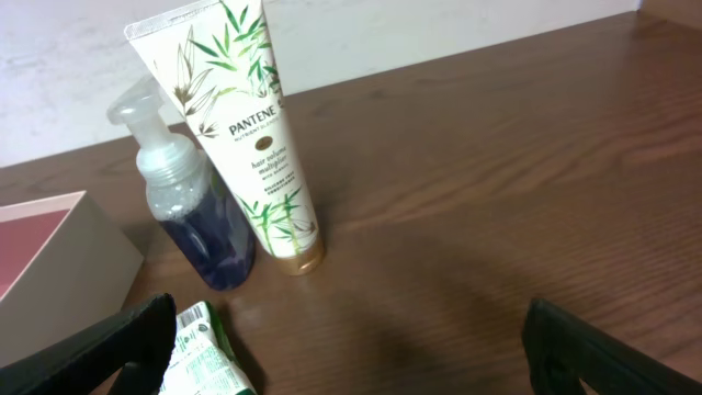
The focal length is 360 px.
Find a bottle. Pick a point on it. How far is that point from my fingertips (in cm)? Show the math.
Where the fingertips would meet: pixel (346, 326), depth ≈ 9.5 cm
Bottle: pixel (193, 206), depth ≈ 25.5 cm
Forward = object depth − fingertip depth = 25.5 − 9.5 = 16.0 cm
Right of the fingertips ≈ -11.1 cm
Down from the fingertips ≈ -2.7 cm
Total distance = √(forward² + right² + down²) = √(16.0² + (-11.1)² + (-2.7)²) = 19.7 cm
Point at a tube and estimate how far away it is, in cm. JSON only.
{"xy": [203, 47], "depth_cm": 19.5}
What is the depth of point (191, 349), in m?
0.236
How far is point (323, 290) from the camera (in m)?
0.288
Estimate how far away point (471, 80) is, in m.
0.506
